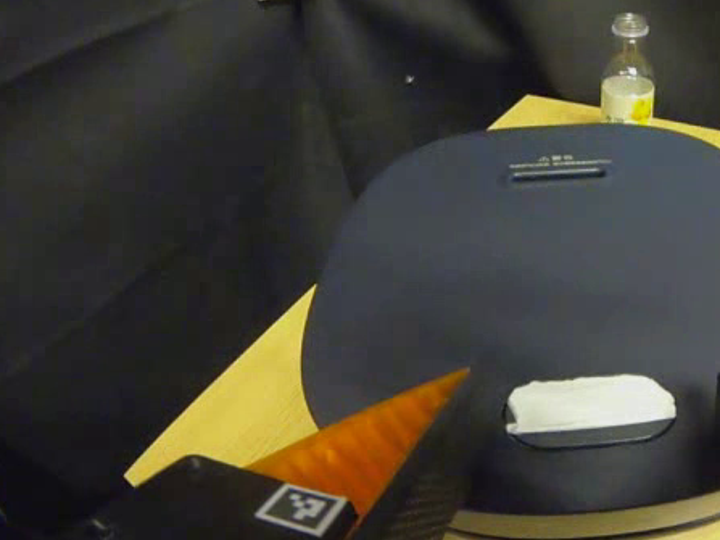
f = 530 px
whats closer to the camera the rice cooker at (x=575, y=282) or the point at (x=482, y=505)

the point at (x=482, y=505)

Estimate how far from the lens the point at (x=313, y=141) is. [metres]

0.926 metres

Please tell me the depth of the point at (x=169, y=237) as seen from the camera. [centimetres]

80.2 centimetres

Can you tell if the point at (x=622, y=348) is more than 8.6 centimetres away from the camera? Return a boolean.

true

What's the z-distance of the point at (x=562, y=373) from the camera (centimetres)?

16.5 centimetres

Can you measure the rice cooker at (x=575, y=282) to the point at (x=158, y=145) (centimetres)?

70.5 centimetres

